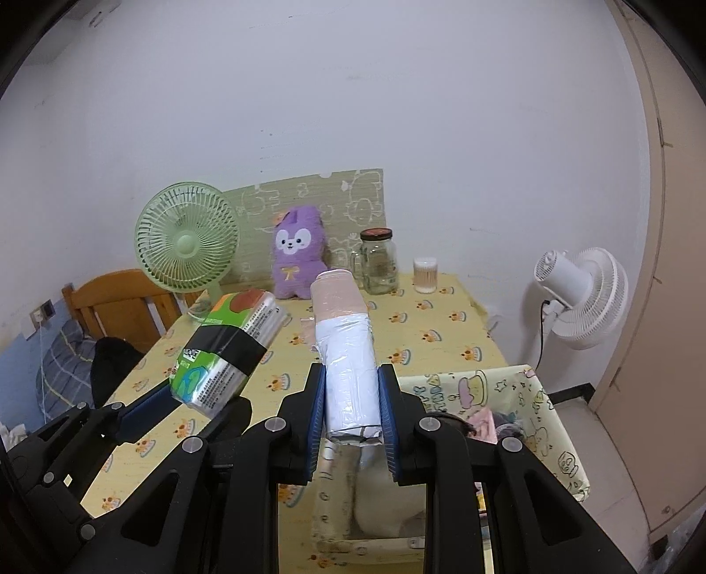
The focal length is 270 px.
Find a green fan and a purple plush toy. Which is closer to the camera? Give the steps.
Green fan: pixel (187, 228), depth ≈ 42.0 cm
Purple plush toy: pixel (300, 236), depth ≈ 62.0 cm
Depths: 42.0 < 62.0
Answer: green fan
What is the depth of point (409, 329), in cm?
49.0
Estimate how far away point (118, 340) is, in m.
0.698
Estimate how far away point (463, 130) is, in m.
0.545
